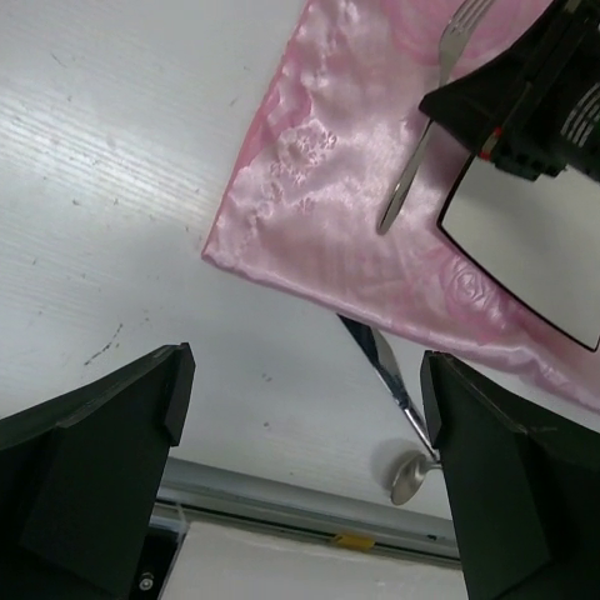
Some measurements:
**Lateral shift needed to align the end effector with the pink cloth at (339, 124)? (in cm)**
Something like 1.5 centimeters to the right.

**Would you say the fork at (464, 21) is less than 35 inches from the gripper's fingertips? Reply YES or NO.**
YES

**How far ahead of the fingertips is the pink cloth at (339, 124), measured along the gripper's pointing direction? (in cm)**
26.5 centimeters ahead.

